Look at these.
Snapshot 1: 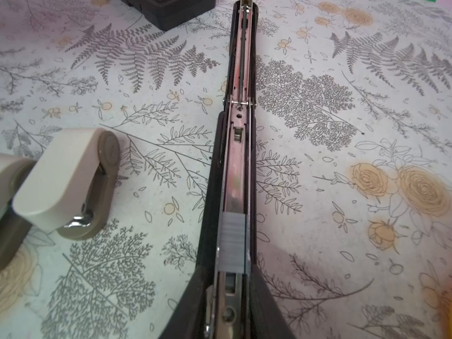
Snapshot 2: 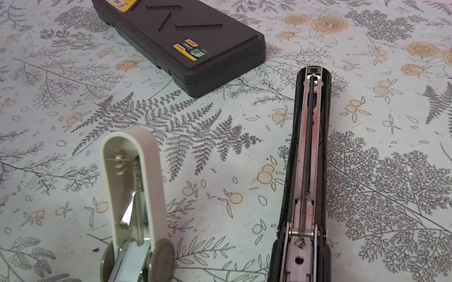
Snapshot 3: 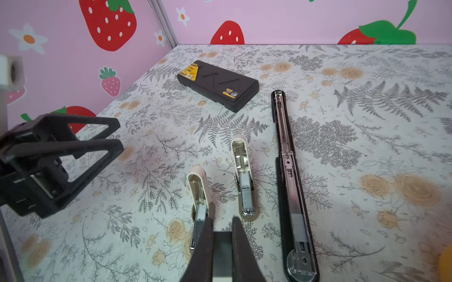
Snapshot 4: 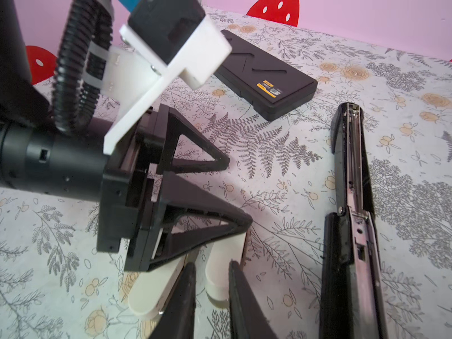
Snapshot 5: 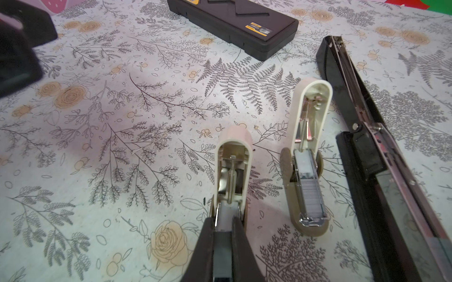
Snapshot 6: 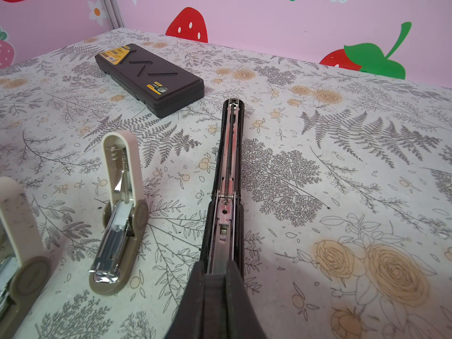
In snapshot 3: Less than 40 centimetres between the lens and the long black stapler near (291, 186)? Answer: yes
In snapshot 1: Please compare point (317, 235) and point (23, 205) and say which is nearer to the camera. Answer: point (23, 205)
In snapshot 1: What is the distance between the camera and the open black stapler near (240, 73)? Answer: approx. 15.5 centimetres
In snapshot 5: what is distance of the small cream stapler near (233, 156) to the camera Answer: approx. 9.8 centimetres
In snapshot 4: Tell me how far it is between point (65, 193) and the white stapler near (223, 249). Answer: approx. 11.3 centimetres
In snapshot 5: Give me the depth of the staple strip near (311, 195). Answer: approx. 12.4 centimetres
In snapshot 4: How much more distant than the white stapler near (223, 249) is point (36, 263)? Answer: approx. 3.4 centimetres
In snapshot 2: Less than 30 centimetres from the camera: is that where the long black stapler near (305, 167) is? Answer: yes
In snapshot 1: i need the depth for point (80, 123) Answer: approx. 16.1 centimetres
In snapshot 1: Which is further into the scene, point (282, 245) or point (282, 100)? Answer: point (282, 100)
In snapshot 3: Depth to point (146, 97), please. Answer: approx. 49.6 centimetres
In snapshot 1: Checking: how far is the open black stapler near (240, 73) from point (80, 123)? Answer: approx. 13.7 centimetres
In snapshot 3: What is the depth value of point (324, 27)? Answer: approx. 43.0 centimetres
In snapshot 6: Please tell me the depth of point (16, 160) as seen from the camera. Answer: approx. 21.7 centimetres
